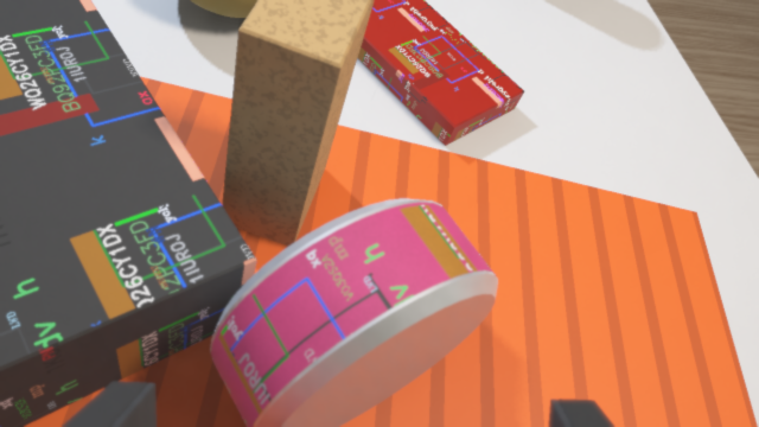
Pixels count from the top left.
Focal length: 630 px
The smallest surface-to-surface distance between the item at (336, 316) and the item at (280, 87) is 1.4 inches.
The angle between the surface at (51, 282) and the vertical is 90°.
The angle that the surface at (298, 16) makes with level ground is 0°.
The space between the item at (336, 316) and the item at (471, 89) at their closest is 3.7 inches.
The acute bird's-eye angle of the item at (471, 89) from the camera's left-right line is 49°.
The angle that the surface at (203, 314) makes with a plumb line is 0°.
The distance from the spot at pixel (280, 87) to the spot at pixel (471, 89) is 6.0 inches.
